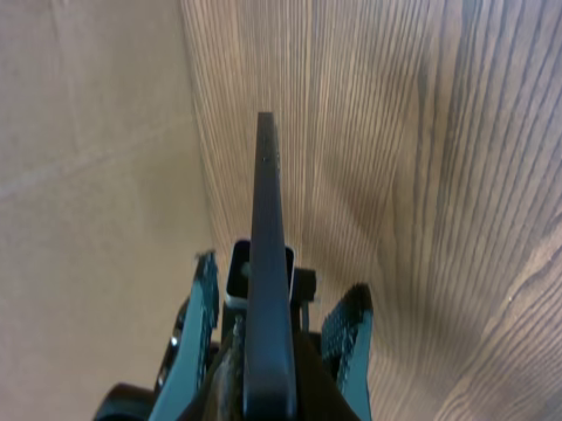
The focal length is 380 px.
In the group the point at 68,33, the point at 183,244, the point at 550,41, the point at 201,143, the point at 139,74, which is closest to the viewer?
the point at 550,41

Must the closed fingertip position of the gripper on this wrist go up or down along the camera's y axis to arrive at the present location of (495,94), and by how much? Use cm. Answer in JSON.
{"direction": "up", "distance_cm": 11.3}

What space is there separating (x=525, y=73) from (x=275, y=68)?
203 mm

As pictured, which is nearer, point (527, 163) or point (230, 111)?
point (527, 163)

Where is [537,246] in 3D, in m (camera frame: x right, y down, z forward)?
(0.196, 0.027, 0.287)

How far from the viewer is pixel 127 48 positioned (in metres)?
0.363

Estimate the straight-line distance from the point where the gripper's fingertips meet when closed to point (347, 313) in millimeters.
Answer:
72

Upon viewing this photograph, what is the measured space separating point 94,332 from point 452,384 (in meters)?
0.433

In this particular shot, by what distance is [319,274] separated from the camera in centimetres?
47.4

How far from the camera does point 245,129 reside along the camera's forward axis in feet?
1.385

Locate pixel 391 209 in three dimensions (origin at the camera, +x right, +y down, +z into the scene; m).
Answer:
(0.103, -0.001, 0.355)

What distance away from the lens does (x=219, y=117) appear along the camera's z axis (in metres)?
0.439

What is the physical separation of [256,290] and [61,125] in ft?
1.117

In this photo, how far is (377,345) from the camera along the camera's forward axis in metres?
0.472

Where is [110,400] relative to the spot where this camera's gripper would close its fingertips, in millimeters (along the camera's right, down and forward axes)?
(-115, 94, 160)

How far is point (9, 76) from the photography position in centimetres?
29.7

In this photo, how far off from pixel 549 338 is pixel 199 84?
1.389 feet

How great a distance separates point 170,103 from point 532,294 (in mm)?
401

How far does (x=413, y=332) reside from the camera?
1.379ft

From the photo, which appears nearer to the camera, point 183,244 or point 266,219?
point 266,219

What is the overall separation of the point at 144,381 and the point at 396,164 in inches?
20.63

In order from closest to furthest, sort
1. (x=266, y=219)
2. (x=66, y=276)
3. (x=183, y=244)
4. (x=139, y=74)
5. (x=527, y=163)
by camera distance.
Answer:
(x=266, y=219)
(x=527, y=163)
(x=139, y=74)
(x=66, y=276)
(x=183, y=244)

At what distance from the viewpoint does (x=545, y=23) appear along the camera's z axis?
0.718 feet

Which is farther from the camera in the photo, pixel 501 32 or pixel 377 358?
pixel 377 358

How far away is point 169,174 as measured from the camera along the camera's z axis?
47.0 centimetres

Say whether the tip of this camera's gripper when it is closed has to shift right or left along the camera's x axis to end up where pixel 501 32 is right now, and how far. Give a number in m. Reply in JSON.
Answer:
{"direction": "right", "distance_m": 0.138}

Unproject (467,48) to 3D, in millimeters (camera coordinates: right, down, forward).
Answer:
(124, -108, 249)
